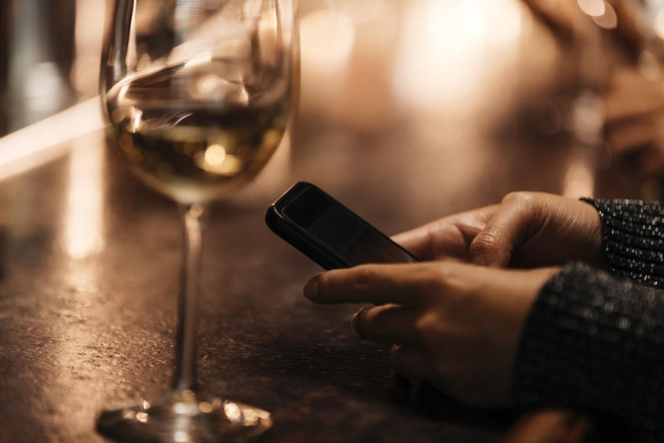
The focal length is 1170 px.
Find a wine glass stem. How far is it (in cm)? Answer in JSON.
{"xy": [188, 299], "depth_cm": 51.3}
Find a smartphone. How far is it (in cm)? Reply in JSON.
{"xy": [330, 230], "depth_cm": 65.7}
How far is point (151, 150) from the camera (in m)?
0.513
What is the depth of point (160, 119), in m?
0.505
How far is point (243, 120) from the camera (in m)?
0.509
